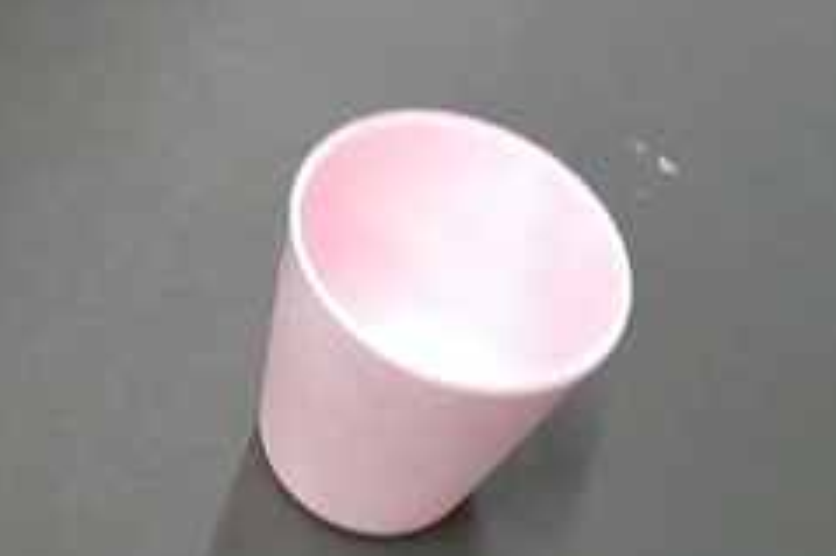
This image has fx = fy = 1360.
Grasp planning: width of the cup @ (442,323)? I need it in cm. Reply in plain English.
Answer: From the image, the width of the cup @ (442,323) is estimated at 7.1 centimetres.
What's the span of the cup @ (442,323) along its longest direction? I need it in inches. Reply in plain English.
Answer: A ruler laid along the cup @ (442,323) would read about 3.9 inches.
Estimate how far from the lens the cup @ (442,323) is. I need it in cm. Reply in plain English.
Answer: The camera is separated from the cup @ (442,323) by 32.8 centimetres.
